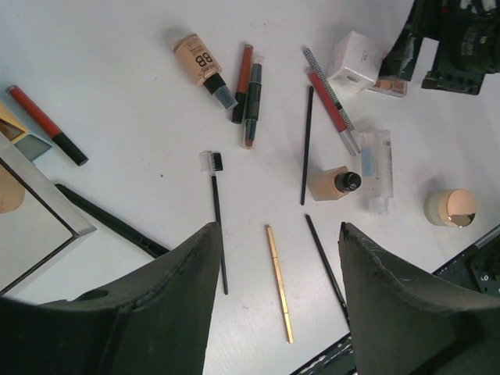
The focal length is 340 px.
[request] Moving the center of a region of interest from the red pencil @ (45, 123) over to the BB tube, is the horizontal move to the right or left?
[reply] right
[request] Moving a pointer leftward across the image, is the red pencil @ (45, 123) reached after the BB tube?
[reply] yes
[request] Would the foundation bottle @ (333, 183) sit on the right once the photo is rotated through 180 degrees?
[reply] no
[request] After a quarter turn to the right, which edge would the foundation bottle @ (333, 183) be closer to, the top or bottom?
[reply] bottom
